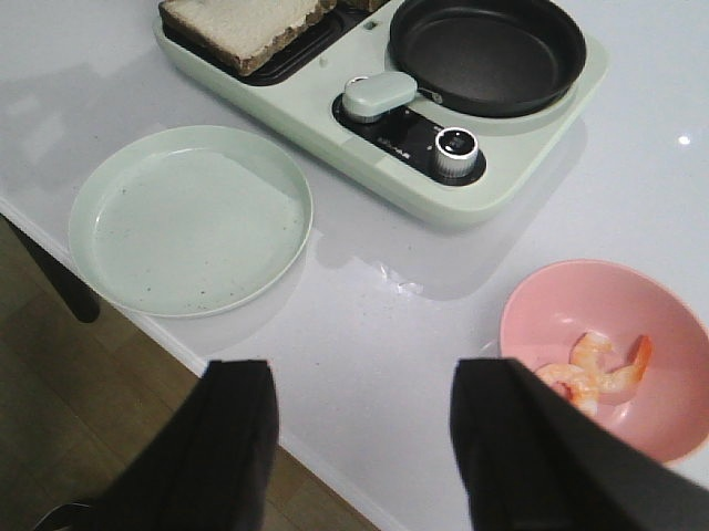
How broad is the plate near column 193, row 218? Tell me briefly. Around 7.3 in across.
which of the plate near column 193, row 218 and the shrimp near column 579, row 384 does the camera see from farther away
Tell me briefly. The plate is further away.
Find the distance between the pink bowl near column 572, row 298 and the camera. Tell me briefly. Approximately 15.1 in.
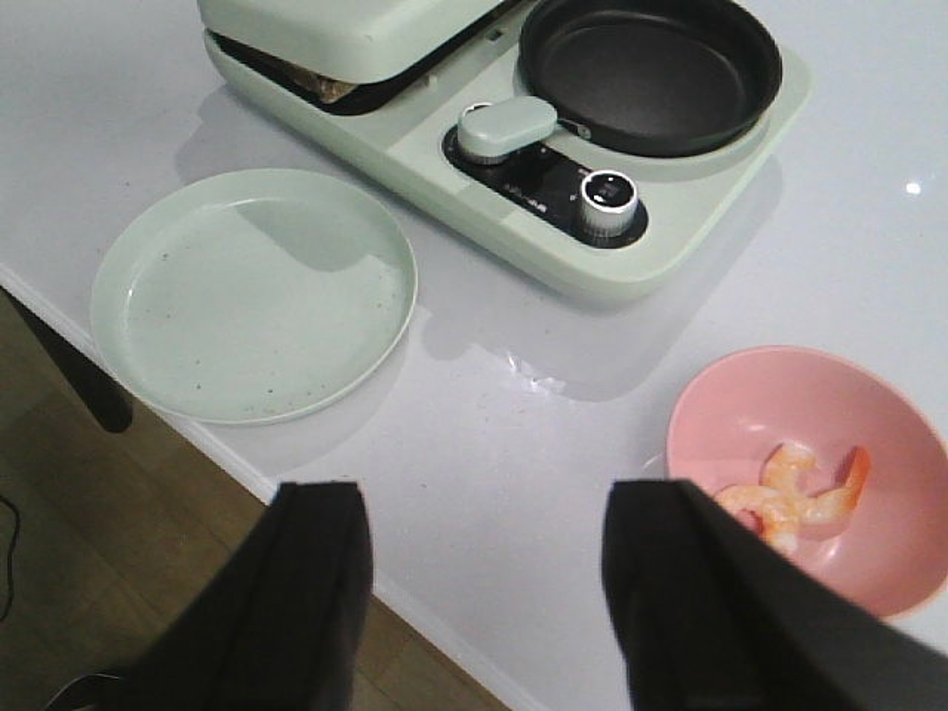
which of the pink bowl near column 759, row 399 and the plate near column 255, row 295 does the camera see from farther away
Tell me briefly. The plate is further away.
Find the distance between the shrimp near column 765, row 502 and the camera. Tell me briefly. Approximately 14.5 in.
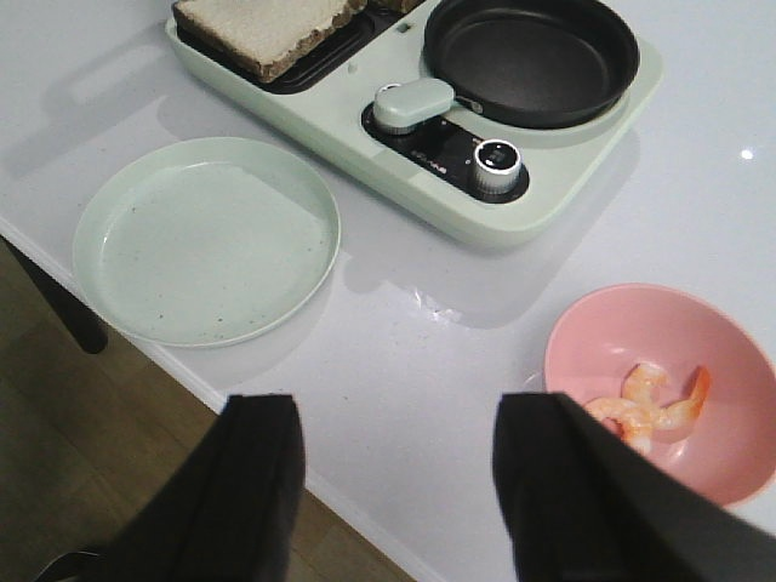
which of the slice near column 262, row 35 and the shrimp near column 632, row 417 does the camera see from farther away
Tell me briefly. The slice is further away.
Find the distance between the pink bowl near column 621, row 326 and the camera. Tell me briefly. Approximately 15.1 in.
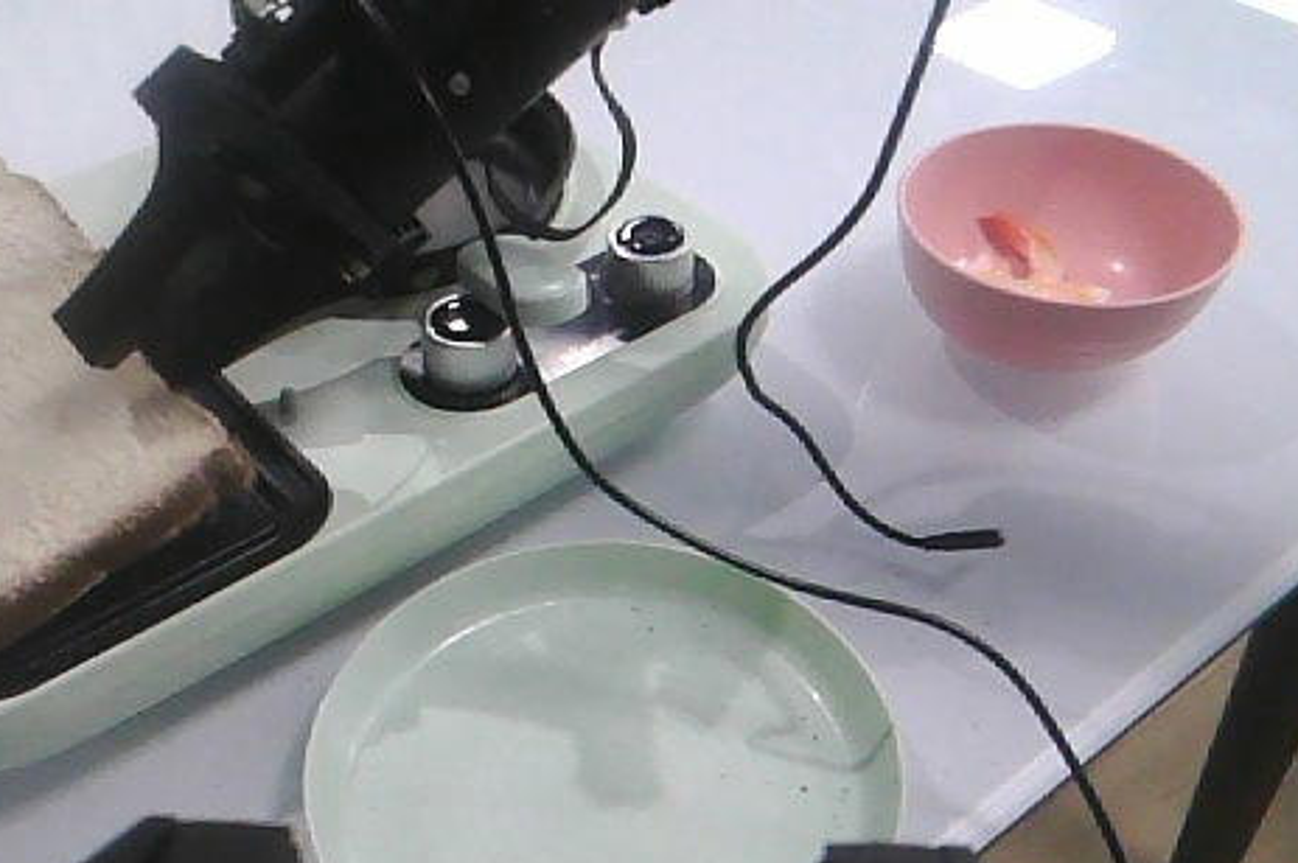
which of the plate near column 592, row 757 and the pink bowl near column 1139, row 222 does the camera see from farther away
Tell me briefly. The pink bowl is further away.
